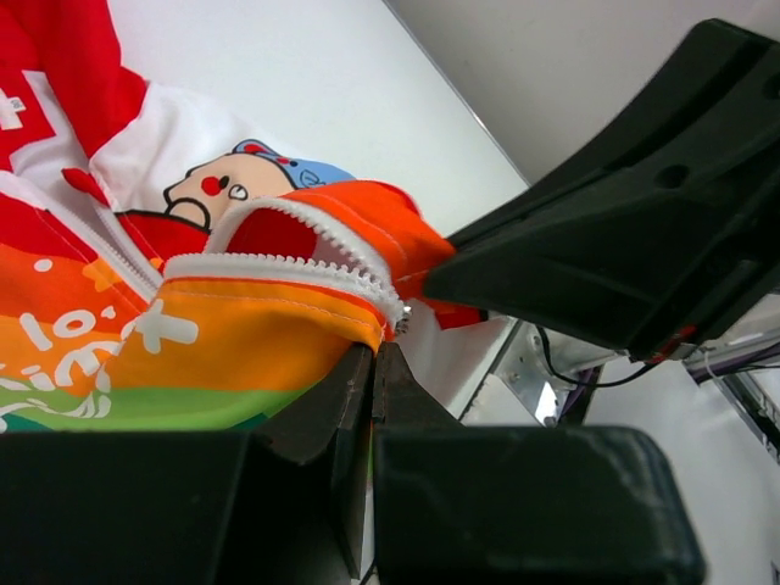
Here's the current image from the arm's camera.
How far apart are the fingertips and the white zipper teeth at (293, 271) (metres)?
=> 0.036 m
